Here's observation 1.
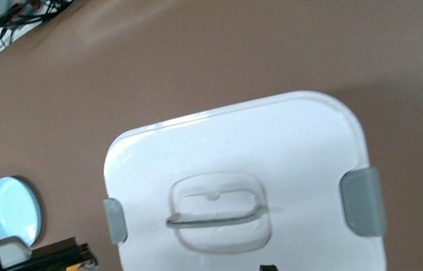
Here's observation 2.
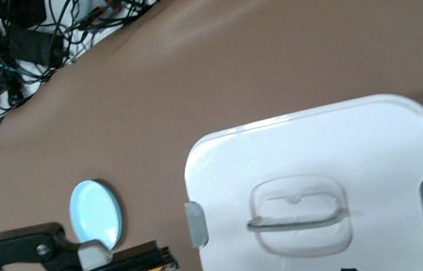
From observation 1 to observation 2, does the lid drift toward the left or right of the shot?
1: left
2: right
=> 2
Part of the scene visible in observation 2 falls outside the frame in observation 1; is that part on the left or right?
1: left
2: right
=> 1
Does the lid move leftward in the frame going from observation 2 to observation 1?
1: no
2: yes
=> 2
